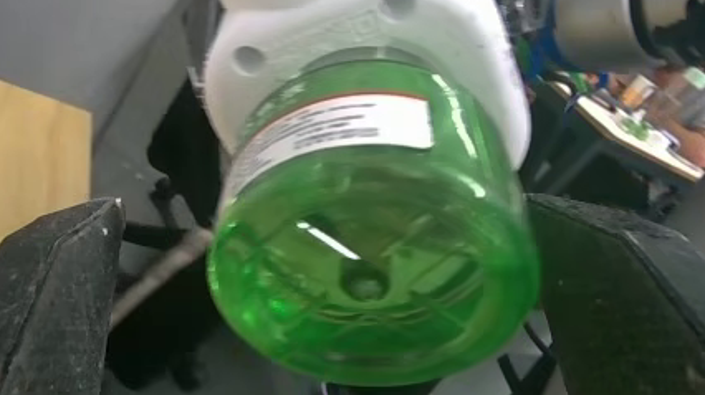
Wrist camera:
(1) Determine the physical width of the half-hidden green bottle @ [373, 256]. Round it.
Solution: roughly 0.04 meters
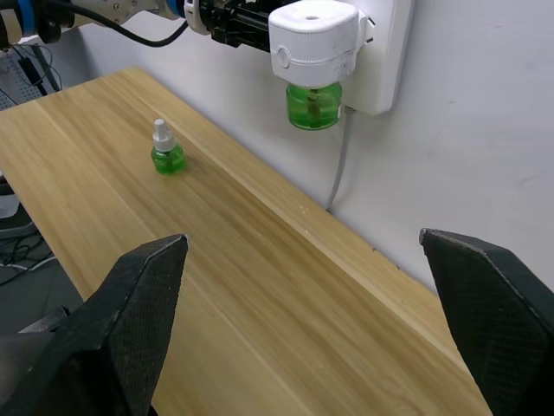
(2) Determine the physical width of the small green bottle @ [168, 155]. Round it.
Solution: roughly 0.04 meters
